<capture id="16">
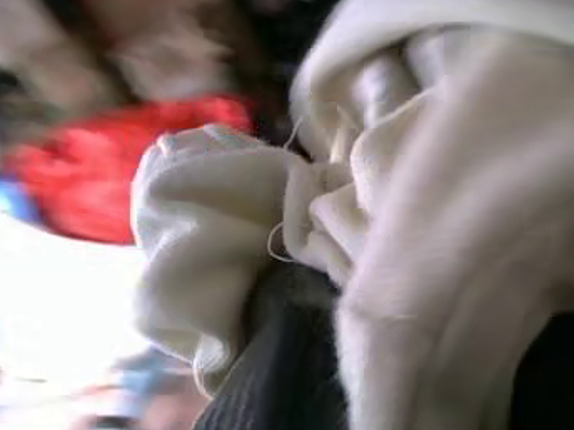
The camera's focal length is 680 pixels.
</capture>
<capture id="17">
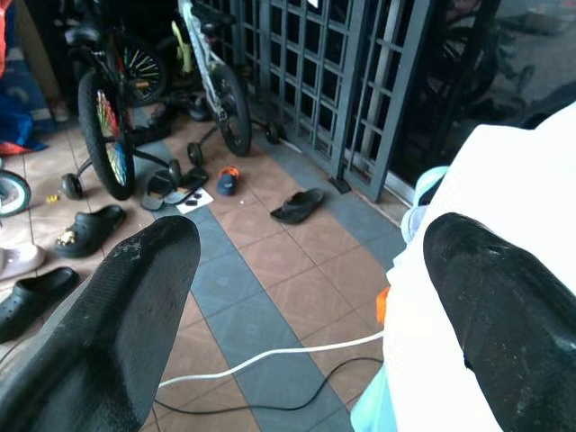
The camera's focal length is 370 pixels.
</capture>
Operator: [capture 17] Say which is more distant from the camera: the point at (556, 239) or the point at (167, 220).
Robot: Of the point at (556, 239) and the point at (167, 220), the camera is farther from the point at (556, 239).
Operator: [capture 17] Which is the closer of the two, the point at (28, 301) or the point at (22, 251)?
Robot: Between the point at (22, 251) and the point at (28, 301), the nearer to the camera turns out to be the point at (28, 301).
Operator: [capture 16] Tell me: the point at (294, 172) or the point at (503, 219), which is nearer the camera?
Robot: Depth-wise, of the point at (294, 172) and the point at (503, 219), the nearer is the point at (503, 219).
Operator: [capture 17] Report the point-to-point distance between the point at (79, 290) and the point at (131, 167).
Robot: distance from the point at (79, 290) to the point at (131, 167) is roughly 53.8 inches
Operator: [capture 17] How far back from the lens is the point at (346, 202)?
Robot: Seen from the camera, the point at (346, 202) lies at a depth of 54.6 inches.
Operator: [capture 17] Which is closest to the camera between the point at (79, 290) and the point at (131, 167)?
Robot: Comparing the point at (79, 290) and the point at (131, 167), the smaller distance from the camera belongs to the point at (79, 290).
